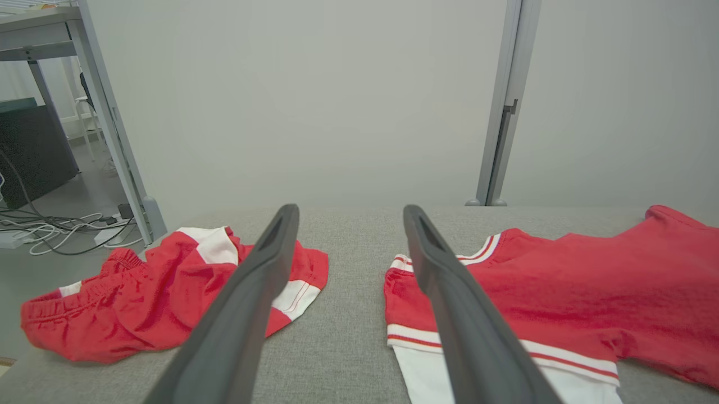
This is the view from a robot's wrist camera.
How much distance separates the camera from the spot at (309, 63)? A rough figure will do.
64 cm, roughly.

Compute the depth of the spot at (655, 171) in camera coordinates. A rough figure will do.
That's 68 cm.

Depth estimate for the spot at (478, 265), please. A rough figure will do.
Somewhere near 29 cm.

